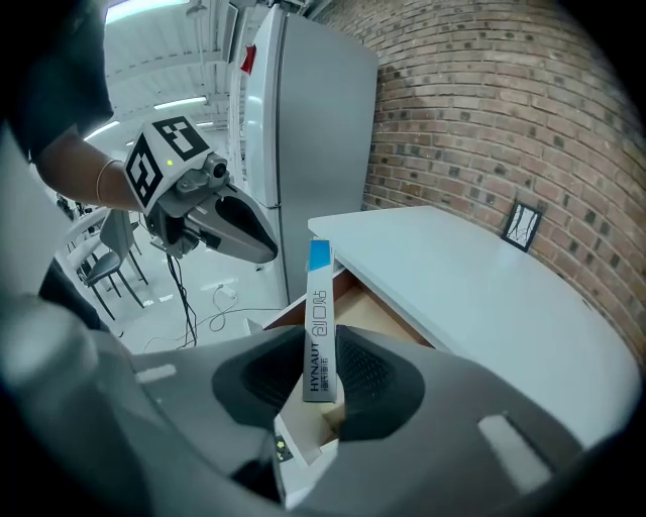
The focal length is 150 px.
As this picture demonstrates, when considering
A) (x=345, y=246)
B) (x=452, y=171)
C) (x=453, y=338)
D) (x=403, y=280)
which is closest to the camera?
(x=453, y=338)

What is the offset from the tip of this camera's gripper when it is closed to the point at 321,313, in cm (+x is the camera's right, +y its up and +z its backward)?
(0.6, 0.6, -0.7)

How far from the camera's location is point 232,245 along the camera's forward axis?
0.15 m

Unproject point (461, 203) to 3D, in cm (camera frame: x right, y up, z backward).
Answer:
(56.1, 19.8, -47.3)

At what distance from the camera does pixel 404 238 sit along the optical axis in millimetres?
279

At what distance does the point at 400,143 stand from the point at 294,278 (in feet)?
2.98

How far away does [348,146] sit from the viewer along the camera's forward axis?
0.64 meters

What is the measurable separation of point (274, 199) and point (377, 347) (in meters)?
0.61

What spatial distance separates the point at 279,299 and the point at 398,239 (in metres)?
0.84

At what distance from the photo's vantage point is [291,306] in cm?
36.5

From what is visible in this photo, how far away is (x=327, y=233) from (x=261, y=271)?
1123 millimetres

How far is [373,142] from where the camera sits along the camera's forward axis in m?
0.73

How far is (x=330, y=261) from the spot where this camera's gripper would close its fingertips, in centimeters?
5.8

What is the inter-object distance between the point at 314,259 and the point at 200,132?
195 millimetres

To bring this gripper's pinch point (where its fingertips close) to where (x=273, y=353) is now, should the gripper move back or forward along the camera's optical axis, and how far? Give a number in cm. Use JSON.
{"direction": "back", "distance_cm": 4.0}

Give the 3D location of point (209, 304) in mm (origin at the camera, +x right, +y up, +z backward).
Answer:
(-803, -370, -913)

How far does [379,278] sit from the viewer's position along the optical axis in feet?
0.59

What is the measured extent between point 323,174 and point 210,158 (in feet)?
1.91

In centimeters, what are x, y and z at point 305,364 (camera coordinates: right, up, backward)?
(-1.2, -8.1, -9.6)

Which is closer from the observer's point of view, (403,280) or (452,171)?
(403,280)

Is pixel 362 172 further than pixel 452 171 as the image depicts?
Yes

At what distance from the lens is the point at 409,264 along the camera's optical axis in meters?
0.21

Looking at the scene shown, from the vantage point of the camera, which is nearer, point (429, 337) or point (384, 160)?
point (429, 337)

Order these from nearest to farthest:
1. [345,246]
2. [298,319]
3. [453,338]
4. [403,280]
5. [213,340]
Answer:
[453,338], [403,280], [345,246], [298,319], [213,340]

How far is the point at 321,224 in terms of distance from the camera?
0.30 metres

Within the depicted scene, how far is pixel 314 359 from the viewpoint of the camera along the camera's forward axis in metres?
0.10

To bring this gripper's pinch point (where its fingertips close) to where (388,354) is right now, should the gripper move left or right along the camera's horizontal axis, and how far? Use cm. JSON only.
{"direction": "right", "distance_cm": 3.9}
